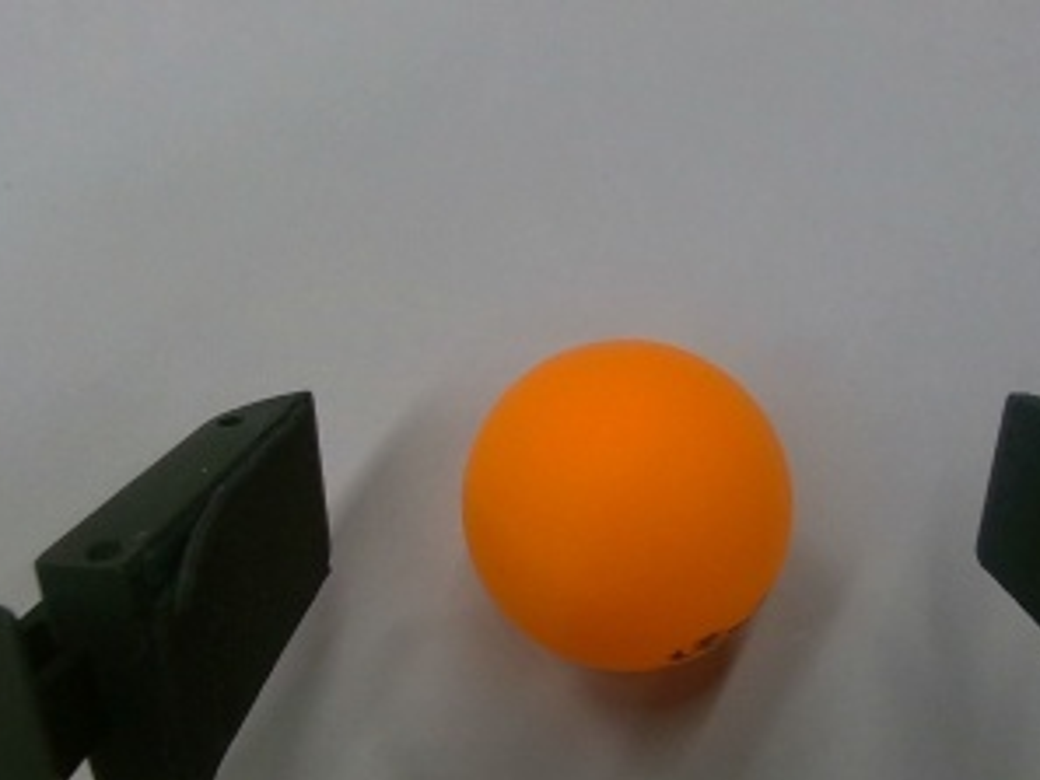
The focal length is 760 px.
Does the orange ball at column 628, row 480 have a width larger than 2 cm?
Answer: yep
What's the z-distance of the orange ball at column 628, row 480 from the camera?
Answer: about 7.9 cm
